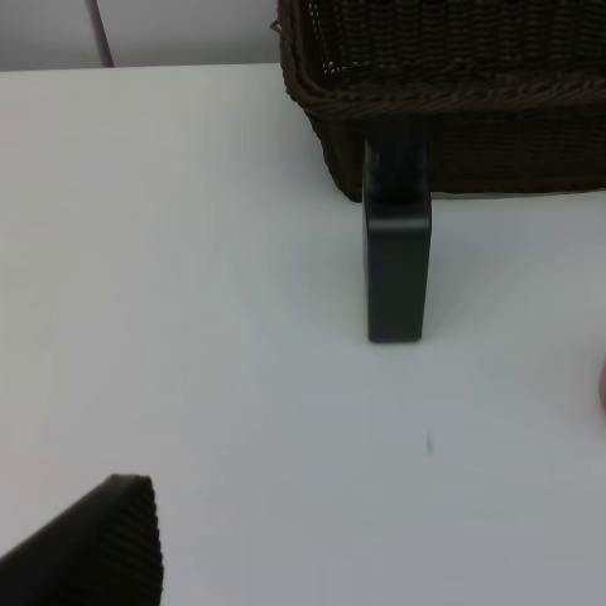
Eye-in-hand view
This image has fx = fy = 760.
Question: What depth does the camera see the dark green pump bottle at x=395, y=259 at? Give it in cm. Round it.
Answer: 40 cm.

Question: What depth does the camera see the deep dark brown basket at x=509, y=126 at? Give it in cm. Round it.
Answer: 49 cm.

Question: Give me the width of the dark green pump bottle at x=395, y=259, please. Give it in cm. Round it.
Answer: 3 cm.

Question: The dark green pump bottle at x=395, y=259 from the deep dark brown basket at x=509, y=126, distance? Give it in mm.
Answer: 142 mm.

